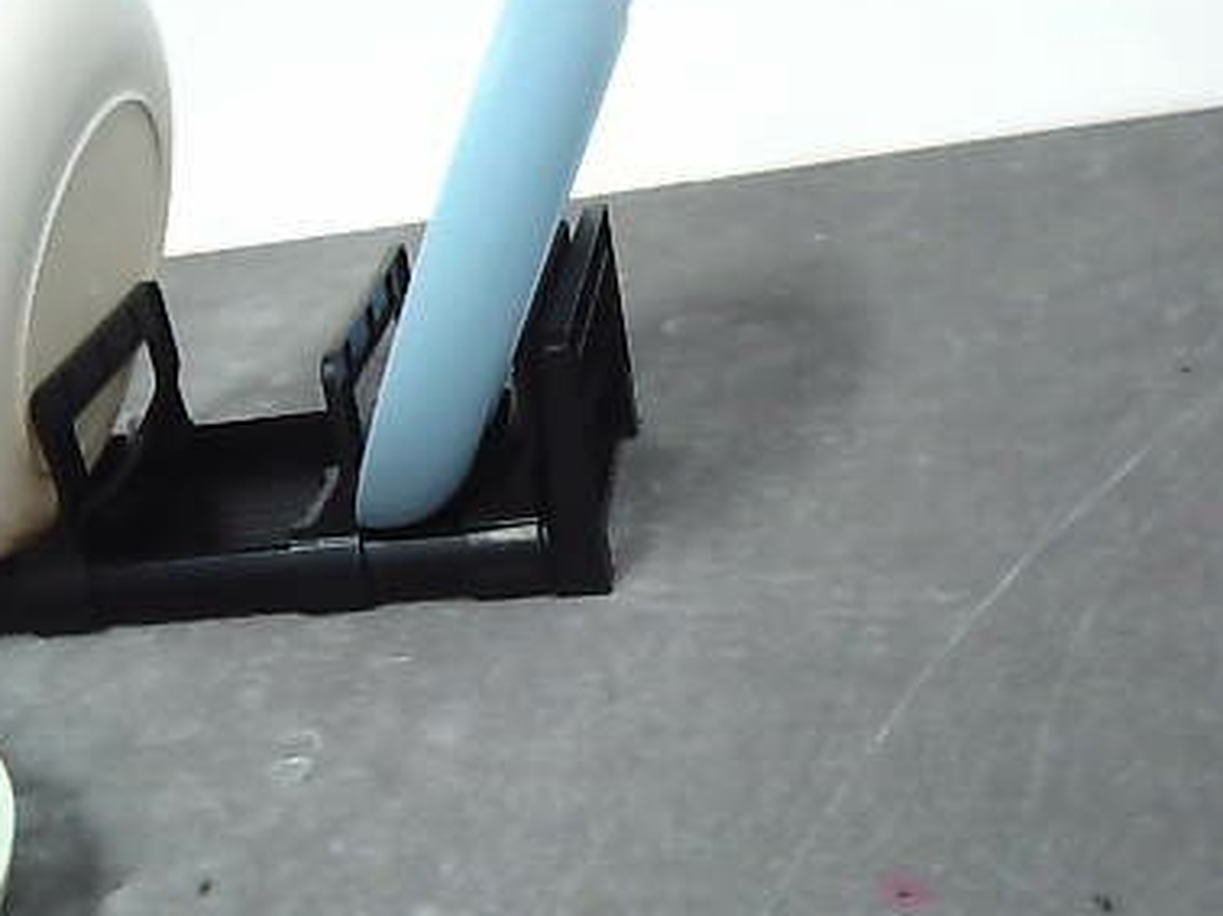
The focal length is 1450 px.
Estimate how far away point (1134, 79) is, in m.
0.669
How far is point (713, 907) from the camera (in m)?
0.306
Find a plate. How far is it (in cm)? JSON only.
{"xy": [545, 76], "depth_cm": 33.5}
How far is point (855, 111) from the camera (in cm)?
69.9
